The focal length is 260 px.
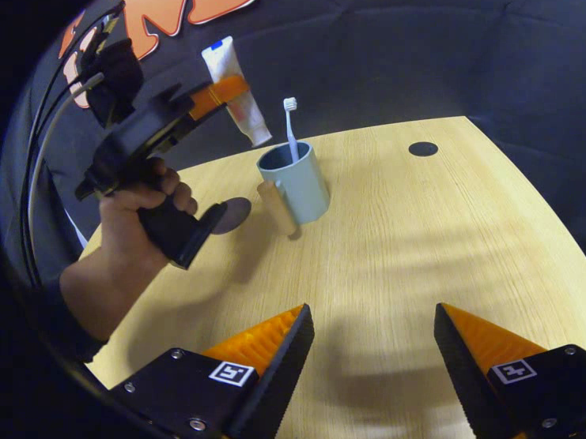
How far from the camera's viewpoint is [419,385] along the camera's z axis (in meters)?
0.148

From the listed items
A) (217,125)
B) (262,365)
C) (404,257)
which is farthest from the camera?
(217,125)

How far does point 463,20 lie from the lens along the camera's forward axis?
241mm

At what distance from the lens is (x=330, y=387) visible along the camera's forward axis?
17.8 centimetres

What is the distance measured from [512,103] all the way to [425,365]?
0.554m

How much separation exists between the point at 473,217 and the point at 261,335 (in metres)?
0.273

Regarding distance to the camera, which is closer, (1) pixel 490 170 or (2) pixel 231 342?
(2) pixel 231 342

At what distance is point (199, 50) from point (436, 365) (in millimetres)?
655

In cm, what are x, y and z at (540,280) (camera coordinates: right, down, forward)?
(23.5, 7.9, 15.3)

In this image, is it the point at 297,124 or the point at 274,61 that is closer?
the point at 274,61

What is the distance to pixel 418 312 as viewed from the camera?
19.9 centimetres

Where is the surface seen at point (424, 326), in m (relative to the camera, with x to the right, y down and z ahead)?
(0.109, 0.113, 0.187)

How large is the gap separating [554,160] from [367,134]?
43.4 cm

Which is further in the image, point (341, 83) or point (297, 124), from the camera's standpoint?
point (297, 124)

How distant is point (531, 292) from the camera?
152mm

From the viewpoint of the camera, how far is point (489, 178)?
277mm

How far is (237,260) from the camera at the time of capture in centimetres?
34.2

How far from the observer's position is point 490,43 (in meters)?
0.258

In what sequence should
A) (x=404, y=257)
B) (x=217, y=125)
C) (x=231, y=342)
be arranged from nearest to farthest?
(x=231, y=342) < (x=404, y=257) < (x=217, y=125)

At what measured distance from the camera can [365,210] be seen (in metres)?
0.324

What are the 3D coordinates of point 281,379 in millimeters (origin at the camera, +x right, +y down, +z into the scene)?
(-12, 80, 92)

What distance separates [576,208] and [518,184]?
1.133 feet

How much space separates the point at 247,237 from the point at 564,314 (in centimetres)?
40.6
